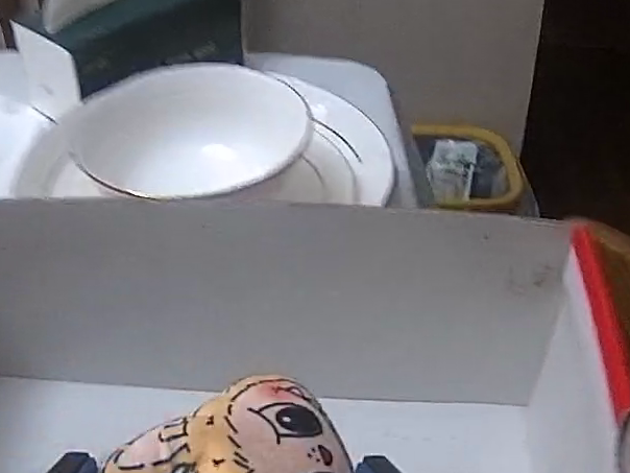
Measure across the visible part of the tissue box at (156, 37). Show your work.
Physical size ≈ 16.1 cm
Edges: (25, 72), (240, 15)
Size in the image = √((240 - 25)² + (72 - 15)²) = 222 px
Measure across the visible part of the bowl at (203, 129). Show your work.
Physical size ≈ 11.7 cm
Edges: (67, 145), (310, 118)
Size in the image = √((310 - 67)² + (145 - 118)²) = 244 px
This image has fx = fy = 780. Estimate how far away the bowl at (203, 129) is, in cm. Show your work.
Distance = focal length · physical size / size in the image = 780 · 11.7 / 244 = 37.4 cm
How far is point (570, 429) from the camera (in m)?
0.262
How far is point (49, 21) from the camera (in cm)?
48.7
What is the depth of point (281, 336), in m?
0.327
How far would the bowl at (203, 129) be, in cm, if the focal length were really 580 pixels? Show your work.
Distance = focal length · physical size / size in the image = 580 · 11.7 / 244 = 27.8 cm
